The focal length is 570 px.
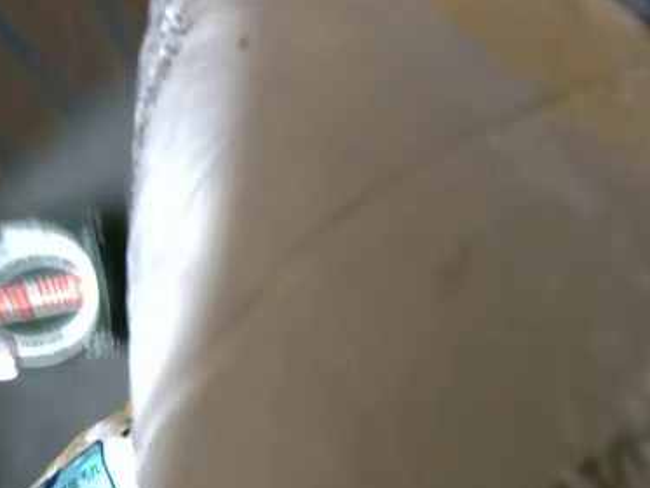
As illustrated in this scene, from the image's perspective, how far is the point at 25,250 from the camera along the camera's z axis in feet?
0.77

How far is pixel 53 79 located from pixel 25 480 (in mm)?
183

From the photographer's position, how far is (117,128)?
269 mm

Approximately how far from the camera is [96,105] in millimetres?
261

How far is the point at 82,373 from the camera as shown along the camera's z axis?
256mm

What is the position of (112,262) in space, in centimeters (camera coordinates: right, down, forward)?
(-9.7, 0.8, 24.9)

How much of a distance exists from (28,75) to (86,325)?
0.10m

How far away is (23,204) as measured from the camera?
258 millimetres

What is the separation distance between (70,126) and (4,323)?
9.6cm

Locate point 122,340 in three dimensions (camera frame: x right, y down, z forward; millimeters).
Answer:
(-93, 44, 251)

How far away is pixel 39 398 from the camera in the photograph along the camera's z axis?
253 millimetres

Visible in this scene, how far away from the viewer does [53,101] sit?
23.5 centimetres

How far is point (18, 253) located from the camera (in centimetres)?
23.5

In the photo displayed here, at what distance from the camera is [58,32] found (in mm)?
206

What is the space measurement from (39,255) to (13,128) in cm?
5.5

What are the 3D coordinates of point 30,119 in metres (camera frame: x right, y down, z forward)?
(-0.127, -0.054, 0.233)

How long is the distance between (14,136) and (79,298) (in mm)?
76

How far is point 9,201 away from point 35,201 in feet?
0.04
